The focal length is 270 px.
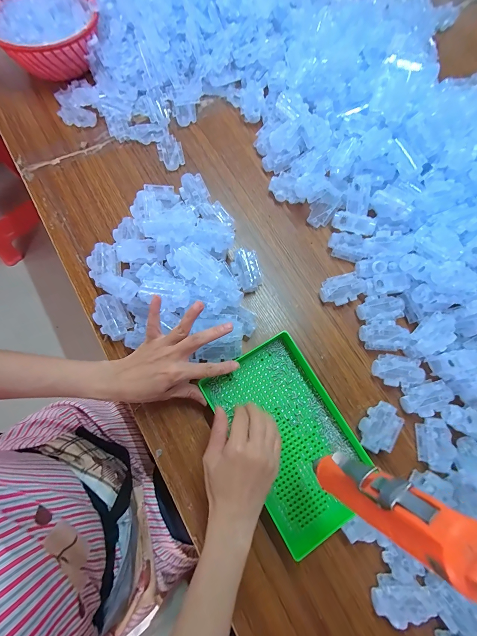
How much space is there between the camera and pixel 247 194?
0.502 metres

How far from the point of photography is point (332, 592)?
352 millimetres

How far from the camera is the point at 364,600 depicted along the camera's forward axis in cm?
34.9

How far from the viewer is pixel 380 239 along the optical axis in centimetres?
43.1

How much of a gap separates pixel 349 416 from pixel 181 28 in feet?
2.462

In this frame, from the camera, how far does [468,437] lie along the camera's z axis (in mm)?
393

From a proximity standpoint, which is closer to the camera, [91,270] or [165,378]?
[165,378]

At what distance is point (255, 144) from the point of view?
0.515 metres

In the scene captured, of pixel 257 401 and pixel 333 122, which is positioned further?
pixel 333 122

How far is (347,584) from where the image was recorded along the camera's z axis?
0.353m

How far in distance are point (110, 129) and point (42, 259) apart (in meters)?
0.869

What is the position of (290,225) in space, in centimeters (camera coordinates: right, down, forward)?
(9.4, -16.7, 49.2)

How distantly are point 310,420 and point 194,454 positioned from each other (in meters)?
0.171

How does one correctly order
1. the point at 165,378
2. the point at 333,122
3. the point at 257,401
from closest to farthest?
the point at 165,378, the point at 257,401, the point at 333,122

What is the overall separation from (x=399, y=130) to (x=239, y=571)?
25.69 inches

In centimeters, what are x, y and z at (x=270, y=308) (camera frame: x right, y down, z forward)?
(5.2, -1.6, 44.7)

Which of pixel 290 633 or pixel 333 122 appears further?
pixel 333 122

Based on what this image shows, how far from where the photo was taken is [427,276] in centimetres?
40.4

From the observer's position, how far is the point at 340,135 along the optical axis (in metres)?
0.488

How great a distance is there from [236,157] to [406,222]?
12.77 inches

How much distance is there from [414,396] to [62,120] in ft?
2.522

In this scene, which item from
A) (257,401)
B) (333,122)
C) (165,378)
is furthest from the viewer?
(333,122)

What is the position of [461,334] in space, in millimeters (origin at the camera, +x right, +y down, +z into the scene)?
(340, 24, 416)
